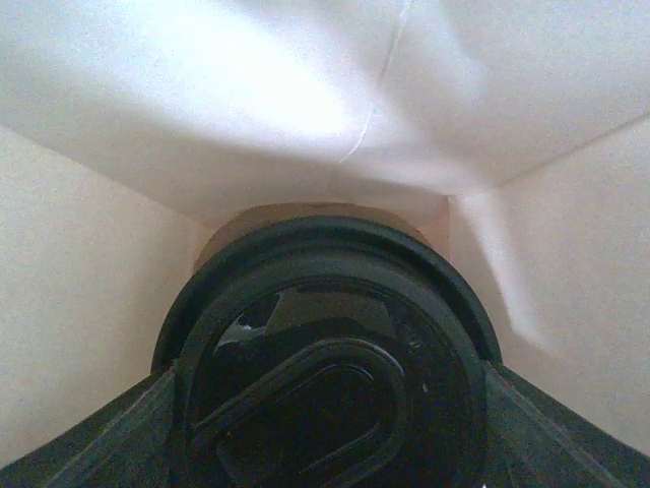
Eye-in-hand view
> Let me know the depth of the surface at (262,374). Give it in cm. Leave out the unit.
8.5
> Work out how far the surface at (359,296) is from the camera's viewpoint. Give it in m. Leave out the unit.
0.085
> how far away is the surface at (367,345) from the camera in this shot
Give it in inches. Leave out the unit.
3.4
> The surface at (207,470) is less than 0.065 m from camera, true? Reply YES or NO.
NO
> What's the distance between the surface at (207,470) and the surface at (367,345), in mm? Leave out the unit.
43
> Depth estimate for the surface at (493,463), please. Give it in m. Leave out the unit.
0.089
